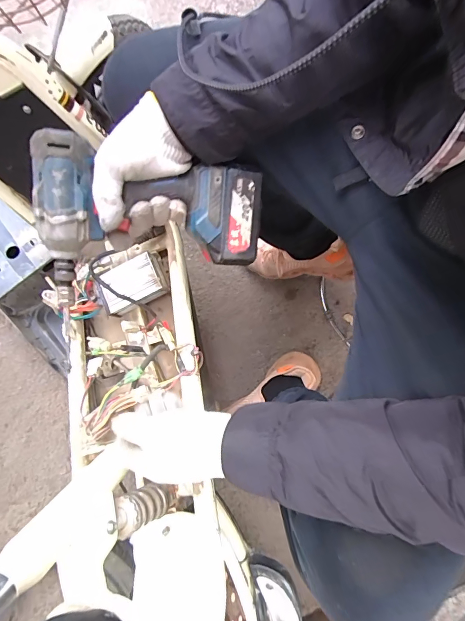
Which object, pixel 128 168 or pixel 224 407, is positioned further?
pixel 224 407

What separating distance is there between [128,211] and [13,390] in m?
0.61

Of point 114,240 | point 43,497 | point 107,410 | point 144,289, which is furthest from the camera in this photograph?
point 43,497

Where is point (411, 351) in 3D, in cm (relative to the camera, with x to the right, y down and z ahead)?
(17.5, 4.1, 36.0)

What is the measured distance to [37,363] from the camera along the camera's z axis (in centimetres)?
80.9

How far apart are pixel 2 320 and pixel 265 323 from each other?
1.908 feet

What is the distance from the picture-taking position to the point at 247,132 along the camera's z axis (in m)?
0.39

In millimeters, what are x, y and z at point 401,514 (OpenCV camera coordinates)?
(123, 148, 267)

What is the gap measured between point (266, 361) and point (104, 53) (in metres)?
0.64

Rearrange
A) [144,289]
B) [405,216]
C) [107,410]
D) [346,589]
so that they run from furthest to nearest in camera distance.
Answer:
[144,289]
[107,410]
[405,216]
[346,589]

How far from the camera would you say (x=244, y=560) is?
0.57 metres

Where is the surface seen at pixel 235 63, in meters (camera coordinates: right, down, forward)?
(0.003, -0.227, 0.339)

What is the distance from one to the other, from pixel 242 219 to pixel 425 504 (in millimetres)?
316

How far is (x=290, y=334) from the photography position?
0.84 meters

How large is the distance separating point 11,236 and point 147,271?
345 mm

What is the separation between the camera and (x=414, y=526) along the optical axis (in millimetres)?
266

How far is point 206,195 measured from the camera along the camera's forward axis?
406 mm

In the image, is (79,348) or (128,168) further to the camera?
(79,348)

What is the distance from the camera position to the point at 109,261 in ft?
2.07

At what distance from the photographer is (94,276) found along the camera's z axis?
617mm

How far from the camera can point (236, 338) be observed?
83.5 cm

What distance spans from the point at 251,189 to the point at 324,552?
363mm

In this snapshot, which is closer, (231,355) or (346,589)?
(346,589)
